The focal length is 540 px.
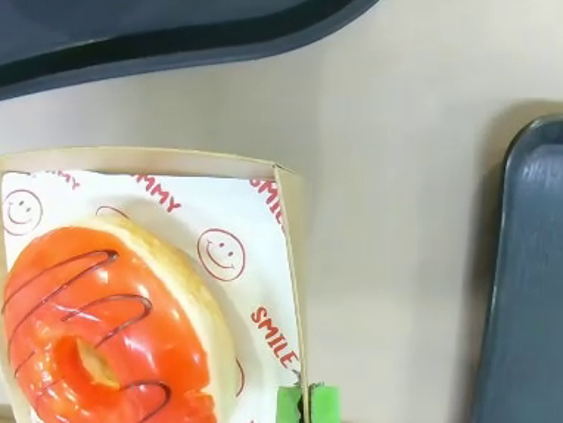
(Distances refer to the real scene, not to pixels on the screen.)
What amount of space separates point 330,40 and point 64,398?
21.0 cm

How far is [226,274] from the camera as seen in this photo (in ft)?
0.492

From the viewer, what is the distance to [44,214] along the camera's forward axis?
0.158 m

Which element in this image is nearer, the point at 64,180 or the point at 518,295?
the point at 64,180

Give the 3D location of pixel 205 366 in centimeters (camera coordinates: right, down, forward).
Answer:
(-2.1, 4.2, 14.2)

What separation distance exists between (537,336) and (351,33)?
22.1cm

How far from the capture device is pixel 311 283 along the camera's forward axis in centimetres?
31.1

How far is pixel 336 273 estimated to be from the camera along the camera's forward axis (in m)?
0.309

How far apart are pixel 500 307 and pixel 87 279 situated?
0.255 m

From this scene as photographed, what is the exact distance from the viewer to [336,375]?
0.331 m

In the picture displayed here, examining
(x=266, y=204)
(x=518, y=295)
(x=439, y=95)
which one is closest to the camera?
(x=266, y=204)

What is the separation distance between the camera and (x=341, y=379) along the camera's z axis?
0.332 metres

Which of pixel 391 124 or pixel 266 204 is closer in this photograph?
pixel 266 204

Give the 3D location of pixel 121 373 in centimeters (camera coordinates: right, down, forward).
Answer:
(-4.7, 4.6, 14.6)

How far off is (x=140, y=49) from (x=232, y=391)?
195 mm

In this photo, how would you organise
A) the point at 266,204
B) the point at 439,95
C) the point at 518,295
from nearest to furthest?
the point at 266,204 → the point at 439,95 → the point at 518,295

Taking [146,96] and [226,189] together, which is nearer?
[226,189]

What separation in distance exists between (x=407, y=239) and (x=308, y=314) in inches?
2.94

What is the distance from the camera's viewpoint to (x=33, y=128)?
294 millimetres

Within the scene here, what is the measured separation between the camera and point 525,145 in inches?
10.19

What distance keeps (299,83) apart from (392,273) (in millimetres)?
121

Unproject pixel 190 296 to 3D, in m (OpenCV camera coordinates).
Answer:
(-0.024, 0.023, 0.141)

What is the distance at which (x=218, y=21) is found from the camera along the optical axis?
26.8cm
